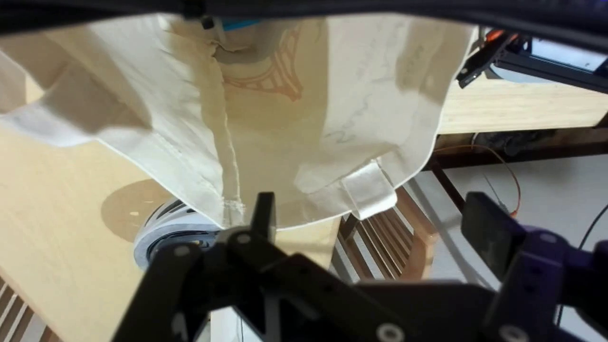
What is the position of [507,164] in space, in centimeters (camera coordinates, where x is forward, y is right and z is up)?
(194.3, 112.0, 4.2)

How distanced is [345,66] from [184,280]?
0.280 meters

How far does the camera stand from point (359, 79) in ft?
1.031

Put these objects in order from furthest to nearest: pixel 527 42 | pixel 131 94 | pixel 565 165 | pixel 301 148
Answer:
pixel 565 165
pixel 527 42
pixel 301 148
pixel 131 94

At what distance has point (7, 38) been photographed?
0.484 feet

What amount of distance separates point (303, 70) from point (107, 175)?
0.429 meters

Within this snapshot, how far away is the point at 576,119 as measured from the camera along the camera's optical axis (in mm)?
673

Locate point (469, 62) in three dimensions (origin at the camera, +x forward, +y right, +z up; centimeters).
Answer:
(49.5, 23.1, 15.5)

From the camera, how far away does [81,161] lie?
0.585 metres

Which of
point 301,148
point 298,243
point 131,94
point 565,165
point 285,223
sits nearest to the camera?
point 131,94

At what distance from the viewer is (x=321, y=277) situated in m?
0.090

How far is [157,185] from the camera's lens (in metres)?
0.652

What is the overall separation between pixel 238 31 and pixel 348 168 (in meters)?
0.314

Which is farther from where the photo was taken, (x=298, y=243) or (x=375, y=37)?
(x=298, y=243)

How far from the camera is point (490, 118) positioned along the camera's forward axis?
62.7cm

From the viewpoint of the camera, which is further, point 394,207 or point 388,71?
point 394,207

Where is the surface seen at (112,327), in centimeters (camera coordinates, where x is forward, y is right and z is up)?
(95.6, -53.2, -42.5)

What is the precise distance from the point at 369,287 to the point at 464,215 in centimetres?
8.6

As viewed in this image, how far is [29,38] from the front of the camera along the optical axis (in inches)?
6.20

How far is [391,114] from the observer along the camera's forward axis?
0.274 m

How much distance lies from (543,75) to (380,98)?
40.4 centimetres

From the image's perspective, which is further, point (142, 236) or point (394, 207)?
point (394, 207)

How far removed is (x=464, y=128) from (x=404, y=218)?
0.376 metres
